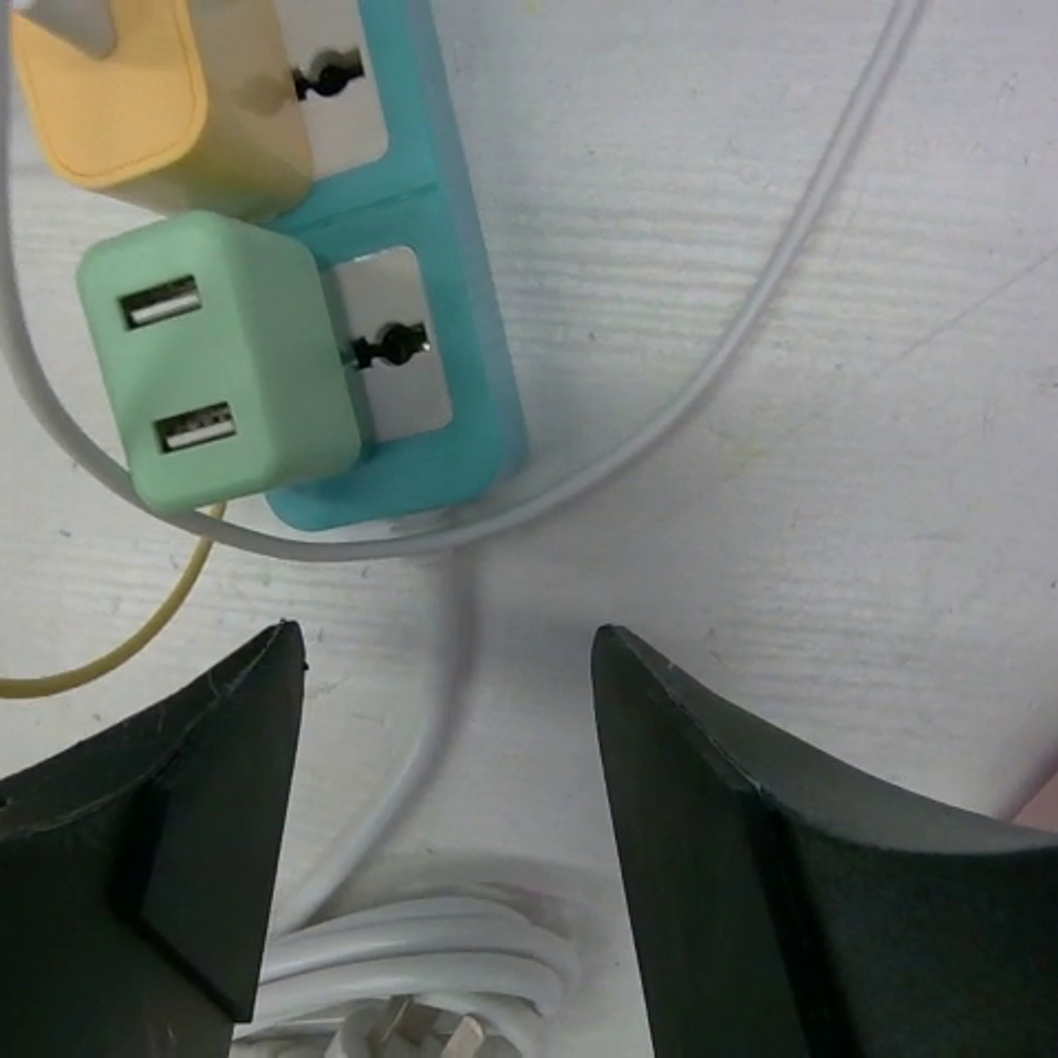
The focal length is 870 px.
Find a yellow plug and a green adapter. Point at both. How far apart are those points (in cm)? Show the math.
Yellow plug: pixel (175, 122), depth ≈ 11.9 cm
Green adapter: pixel (228, 380), depth ≈ 12.0 cm
Offset in the image plane ≈ 3.6 cm
Depth offset = 12.0 - 11.9 = 0.1 cm
Distance = sqrt(offset in the image plane^2 + depth offset^2) = sqrt(3.6^2 + 0.1^2) = 3.6 cm
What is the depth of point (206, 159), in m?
0.12
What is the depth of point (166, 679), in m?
0.22
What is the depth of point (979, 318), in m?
0.16
